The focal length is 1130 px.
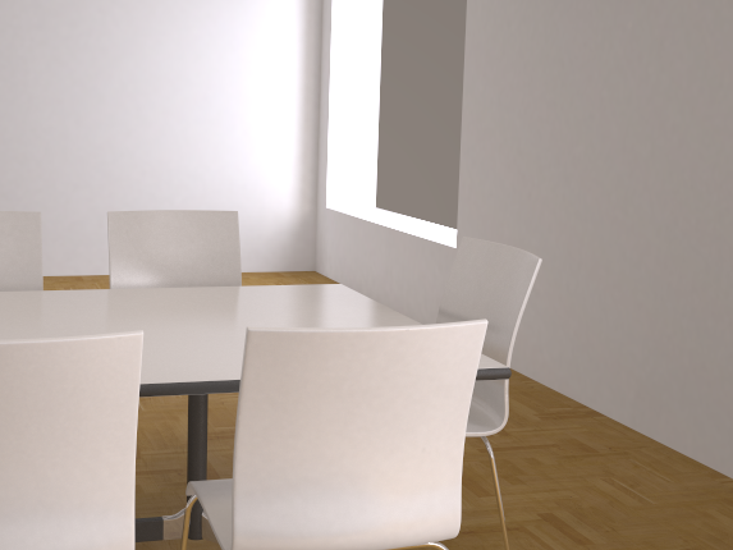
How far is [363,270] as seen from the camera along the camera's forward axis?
25.7ft

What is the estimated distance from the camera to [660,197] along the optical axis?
4.64 metres

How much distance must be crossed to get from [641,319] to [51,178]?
4.80 m

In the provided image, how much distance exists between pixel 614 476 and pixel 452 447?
2.12 metres

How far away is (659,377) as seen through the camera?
4687 millimetres

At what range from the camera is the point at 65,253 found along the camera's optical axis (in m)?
8.18

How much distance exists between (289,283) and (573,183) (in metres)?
3.38

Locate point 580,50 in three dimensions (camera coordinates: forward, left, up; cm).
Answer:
(517, -95, 101)

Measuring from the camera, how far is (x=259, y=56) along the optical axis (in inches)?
333

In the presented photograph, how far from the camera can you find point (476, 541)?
11.7 ft

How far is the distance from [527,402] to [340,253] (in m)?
3.28

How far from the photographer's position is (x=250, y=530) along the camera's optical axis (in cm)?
217

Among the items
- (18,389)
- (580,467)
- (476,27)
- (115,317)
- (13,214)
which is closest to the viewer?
(18,389)

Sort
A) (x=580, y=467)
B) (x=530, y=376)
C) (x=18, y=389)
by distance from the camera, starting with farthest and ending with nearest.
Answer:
(x=530, y=376) > (x=580, y=467) > (x=18, y=389)

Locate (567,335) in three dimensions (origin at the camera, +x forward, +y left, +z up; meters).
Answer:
(5.34, -0.92, -0.28)

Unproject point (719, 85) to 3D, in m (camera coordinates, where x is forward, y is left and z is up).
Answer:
(4.28, -1.29, 0.70)

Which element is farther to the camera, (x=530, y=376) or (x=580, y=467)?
(x=530, y=376)

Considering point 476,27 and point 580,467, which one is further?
point 476,27

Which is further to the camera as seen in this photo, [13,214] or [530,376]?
[530,376]

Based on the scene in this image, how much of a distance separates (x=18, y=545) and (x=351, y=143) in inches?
267

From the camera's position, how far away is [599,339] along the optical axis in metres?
5.09

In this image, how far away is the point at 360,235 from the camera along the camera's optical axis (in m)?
7.91

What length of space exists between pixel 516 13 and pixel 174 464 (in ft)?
9.65
